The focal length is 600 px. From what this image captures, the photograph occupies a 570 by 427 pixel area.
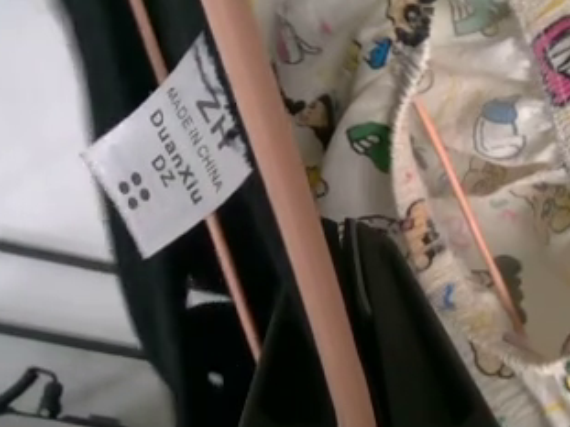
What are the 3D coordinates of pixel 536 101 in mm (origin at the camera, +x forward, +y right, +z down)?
(240, 101, -44)

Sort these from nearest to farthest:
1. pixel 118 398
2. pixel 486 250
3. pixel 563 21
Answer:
pixel 563 21
pixel 486 250
pixel 118 398

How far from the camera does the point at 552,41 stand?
0.744 ft

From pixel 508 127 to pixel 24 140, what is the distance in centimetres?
108.8

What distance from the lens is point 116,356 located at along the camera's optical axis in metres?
1.08

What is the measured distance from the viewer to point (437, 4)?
24.7cm

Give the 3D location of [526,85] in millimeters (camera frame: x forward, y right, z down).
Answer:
(240, 97, -51)

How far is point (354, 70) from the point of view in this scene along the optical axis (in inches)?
11.70

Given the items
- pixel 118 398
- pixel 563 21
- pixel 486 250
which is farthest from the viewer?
pixel 118 398

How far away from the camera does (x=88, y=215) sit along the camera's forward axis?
44.90 inches

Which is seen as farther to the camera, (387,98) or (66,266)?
(66,266)

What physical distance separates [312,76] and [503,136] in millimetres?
119

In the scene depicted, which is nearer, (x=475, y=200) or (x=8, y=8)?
(x=475, y=200)

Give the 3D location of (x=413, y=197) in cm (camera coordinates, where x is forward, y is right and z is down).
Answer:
(27.8, 6.0, -0.7)

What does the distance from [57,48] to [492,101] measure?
114.4 centimetres

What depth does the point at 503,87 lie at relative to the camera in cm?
24.9

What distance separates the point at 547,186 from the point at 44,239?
3.368 feet

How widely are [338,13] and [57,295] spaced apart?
3.112 ft

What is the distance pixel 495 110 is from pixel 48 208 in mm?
1028

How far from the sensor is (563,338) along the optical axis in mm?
236

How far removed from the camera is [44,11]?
4.054 ft

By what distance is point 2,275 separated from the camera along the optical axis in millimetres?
1077
